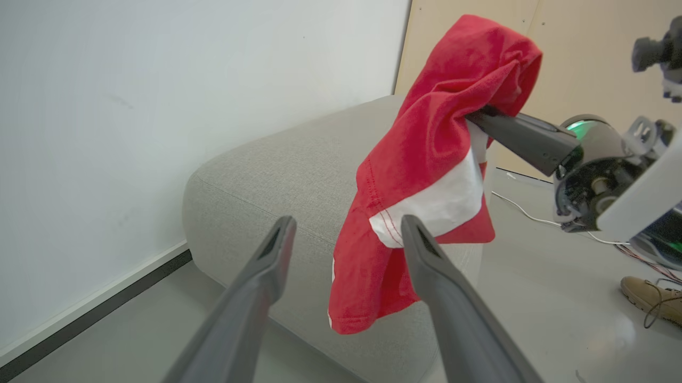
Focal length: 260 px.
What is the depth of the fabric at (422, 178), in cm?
18.7
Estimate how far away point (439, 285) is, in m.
0.076
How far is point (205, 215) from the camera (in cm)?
47.4
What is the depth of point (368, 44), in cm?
119.0
